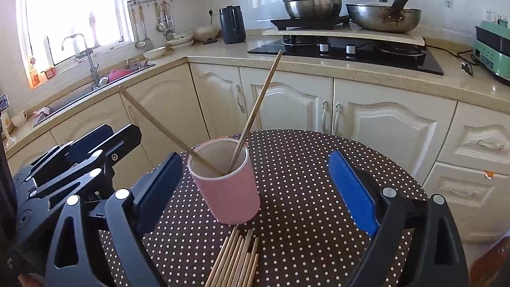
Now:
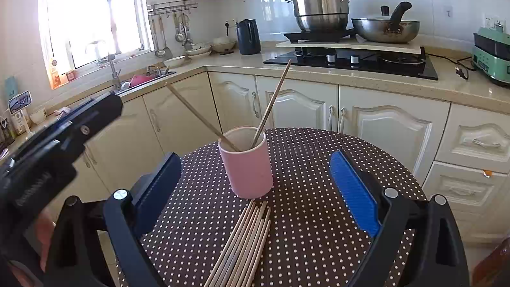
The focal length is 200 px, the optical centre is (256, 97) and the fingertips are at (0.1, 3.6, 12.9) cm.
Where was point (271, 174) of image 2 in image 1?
[257, 193]
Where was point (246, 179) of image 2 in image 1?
[228, 206]
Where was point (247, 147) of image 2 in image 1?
[226, 169]
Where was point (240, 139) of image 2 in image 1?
[216, 157]
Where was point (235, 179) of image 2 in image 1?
[215, 206]
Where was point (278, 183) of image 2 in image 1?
[265, 203]
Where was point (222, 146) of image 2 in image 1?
[195, 166]
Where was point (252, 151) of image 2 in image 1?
[232, 175]
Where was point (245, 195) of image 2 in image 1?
[227, 221]
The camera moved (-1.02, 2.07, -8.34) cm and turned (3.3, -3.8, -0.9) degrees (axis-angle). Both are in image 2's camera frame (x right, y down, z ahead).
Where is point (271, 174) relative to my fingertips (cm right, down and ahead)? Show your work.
In image 1: (257, 193)
Lens distortion: too large to triangulate
Depth ≈ 34.3 cm
Right of the camera ≈ 2.7 cm
Down from the camera ≈ 13.9 cm
Offset = (right, down, depth) - fingertips = (2.7, 13.9, 34.3) - (0.1, 3.6, 12.9) = (2.6, 10.3, 21.4) cm
If I closed now, would that point be between the fingertips? no
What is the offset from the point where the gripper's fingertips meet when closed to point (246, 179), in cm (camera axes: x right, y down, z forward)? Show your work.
In image 1: (228, 206)
Lens distortion: too large to triangulate
Depth ≈ 31.1 cm
Right of the camera ≈ -1.6 cm
Down from the camera ≈ 13.7 cm
Offset = (right, down, depth) - fingertips = (-1.6, 13.7, 31.1) - (0.1, 3.6, 12.9) = (-1.7, 10.1, 18.2) cm
If I closed now, would that point be between the fingertips? no
